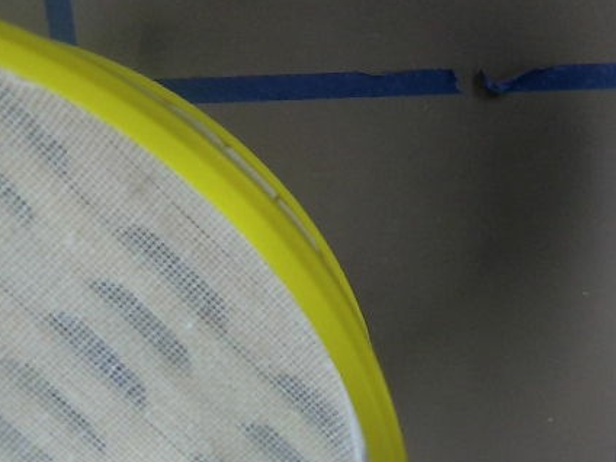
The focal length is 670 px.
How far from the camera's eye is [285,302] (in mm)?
144

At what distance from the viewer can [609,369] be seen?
0.961ft

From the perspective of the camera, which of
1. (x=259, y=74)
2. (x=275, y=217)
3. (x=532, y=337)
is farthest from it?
(x=532, y=337)

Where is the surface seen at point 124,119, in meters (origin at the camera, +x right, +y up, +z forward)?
(-0.030, 0.018, 0.112)

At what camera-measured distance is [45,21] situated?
267 millimetres

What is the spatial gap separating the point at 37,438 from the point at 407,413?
0.178 meters

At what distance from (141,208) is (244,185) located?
0.117ft

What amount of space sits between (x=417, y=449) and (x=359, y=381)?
0.660 ft

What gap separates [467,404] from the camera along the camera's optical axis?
11.74 inches

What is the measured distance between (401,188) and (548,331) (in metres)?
0.093

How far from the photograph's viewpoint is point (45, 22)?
0.267 m

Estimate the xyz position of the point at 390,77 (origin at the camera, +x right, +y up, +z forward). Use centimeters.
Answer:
(3.3, 6.1, 26.8)

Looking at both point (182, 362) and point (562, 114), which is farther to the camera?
point (562, 114)

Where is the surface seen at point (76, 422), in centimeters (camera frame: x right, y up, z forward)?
(-5.5, -4.6, 16.1)

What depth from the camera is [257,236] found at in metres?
0.119

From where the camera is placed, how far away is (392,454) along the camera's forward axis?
0.426ft

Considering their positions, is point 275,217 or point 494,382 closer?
point 275,217

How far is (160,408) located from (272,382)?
2.8 centimetres

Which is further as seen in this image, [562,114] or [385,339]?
[385,339]

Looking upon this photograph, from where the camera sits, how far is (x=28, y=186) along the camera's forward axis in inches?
5.79

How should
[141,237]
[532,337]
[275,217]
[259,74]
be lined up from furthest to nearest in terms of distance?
[532,337], [259,74], [141,237], [275,217]

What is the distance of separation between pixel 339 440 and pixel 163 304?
0.163 feet

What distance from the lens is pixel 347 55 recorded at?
0.876 feet
